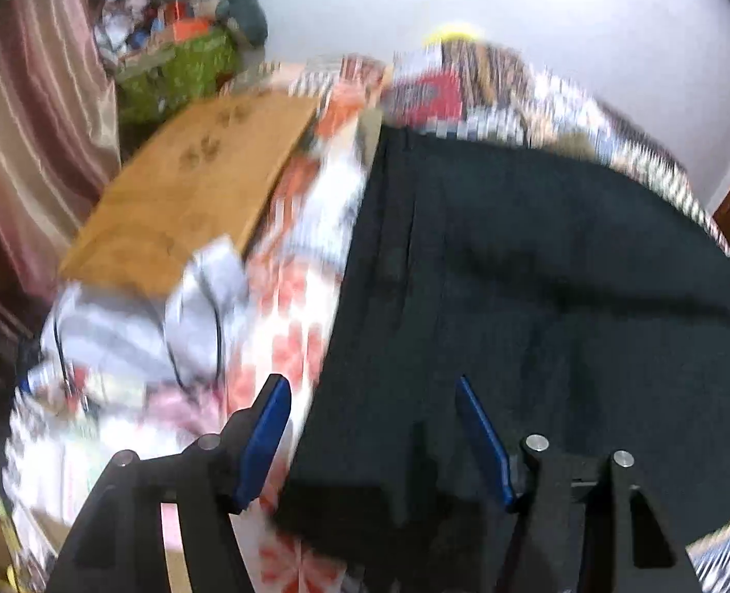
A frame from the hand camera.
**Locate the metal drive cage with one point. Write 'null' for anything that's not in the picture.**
null

